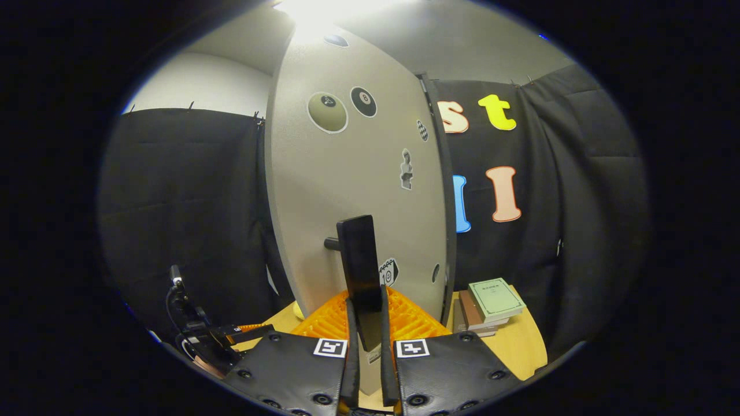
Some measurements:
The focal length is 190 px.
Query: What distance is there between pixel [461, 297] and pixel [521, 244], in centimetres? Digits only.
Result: 46.5
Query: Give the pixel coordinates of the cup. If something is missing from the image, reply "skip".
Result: skip
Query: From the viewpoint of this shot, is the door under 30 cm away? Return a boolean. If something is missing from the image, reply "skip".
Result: true
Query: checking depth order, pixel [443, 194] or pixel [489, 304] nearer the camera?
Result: pixel [443, 194]
